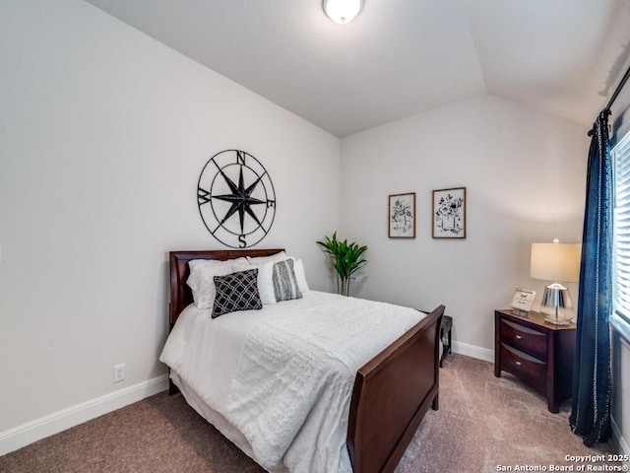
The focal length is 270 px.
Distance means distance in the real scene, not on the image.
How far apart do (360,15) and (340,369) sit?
2295 millimetres

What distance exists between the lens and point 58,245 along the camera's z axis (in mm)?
1767

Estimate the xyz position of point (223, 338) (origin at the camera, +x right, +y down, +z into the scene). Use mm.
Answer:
(-586, 656, 1722)

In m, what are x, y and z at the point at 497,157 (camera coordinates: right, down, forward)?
(1.95, -0.85, 2.86)

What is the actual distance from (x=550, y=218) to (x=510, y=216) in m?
0.32

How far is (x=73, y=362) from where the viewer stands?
72.3 inches

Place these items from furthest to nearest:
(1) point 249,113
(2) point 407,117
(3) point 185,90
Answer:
(2) point 407,117, (1) point 249,113, (3) point 185,90

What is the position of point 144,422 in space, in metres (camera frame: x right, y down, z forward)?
(-1.19, 1.29, 1.87)

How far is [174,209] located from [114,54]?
1.21m

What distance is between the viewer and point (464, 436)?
1.75 m

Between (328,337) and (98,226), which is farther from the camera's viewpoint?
(98,226)

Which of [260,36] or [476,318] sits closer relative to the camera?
[260,36]

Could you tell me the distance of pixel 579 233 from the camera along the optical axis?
2.45m

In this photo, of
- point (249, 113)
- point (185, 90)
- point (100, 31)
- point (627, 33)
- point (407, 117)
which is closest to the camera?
point (627, 33)

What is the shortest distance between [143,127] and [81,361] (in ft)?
5.86

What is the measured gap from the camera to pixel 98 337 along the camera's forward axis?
1.94 meters

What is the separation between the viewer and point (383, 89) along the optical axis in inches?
113

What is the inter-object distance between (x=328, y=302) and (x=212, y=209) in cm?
142

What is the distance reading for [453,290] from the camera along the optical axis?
3.11 metres

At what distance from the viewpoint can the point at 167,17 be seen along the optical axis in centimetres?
200

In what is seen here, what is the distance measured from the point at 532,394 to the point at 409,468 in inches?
57.2

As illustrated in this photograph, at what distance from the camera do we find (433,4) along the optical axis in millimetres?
1796

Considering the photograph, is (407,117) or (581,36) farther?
(407,117)
